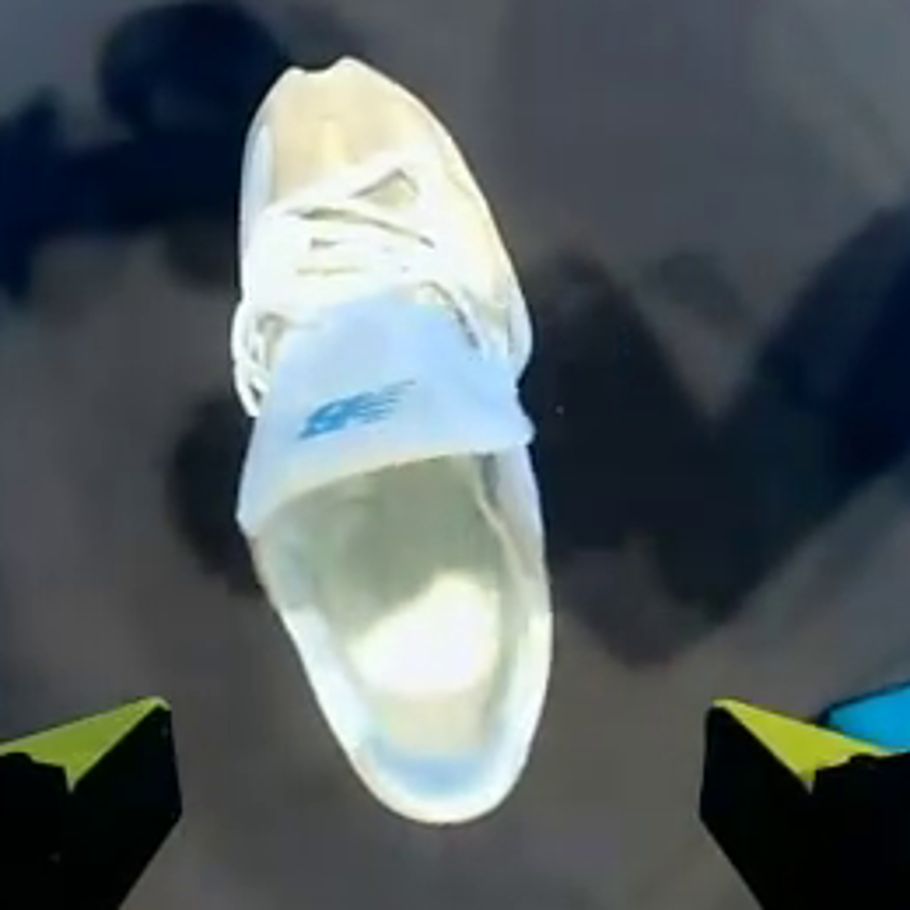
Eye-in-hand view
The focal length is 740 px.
[request] How much jaw opening does the white shoe located at x=393, y=523 require, in inches? Number only.
[reply] 2.6
[request] Along the viewing direction, how far away is the tongue located at x=386, y=383, in inches? Number only.
[reply] 6.9
